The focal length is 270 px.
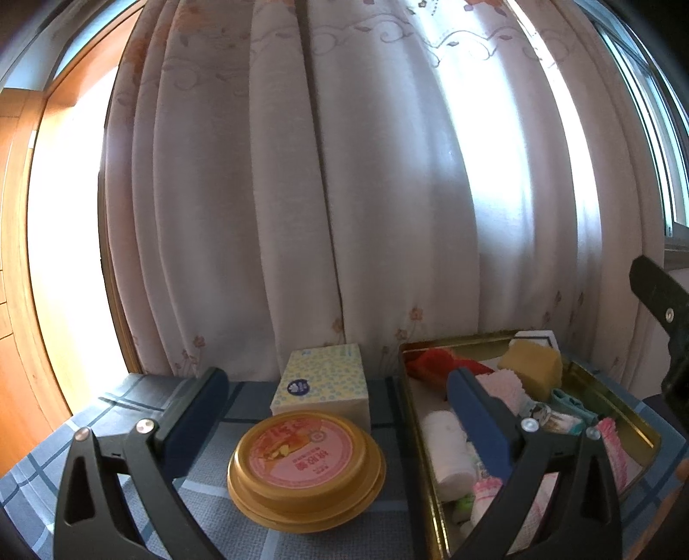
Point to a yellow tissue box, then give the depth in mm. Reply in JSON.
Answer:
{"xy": [321, 384], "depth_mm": 251}

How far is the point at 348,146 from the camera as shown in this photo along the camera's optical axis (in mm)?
273

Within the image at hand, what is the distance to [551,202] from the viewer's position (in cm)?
26.4

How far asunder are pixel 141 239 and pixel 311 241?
9.54 inches

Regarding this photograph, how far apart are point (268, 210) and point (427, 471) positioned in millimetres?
297

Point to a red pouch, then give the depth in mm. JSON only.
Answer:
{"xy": [435, 363], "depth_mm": 252}

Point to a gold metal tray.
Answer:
[620, 404]

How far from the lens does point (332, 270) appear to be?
1.040 feet

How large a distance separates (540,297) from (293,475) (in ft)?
1.290

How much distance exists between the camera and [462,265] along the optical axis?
30.3 centimetres

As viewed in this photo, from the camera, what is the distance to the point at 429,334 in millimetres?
338

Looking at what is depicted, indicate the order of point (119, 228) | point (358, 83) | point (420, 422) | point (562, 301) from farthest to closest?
point (562, 301), point (119, 228), point (358, 83), point (420, 422)

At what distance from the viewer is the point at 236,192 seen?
0.950 ft

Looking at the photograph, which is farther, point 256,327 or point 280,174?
point 256,327

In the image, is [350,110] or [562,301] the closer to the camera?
[350,110]

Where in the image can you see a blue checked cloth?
[38, 469]

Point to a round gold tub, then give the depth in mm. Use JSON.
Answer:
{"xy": [305, 463], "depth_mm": 147}

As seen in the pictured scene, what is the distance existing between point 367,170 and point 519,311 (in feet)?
0.959

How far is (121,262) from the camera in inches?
11.55

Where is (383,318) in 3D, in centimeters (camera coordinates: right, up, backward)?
(5.8, -3.2, -33.6)

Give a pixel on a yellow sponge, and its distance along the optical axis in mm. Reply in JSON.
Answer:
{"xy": [532, 363], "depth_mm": 207}

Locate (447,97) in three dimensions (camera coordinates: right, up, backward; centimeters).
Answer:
(14.6, 26.4, -25.6)

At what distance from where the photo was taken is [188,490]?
15.4 cm
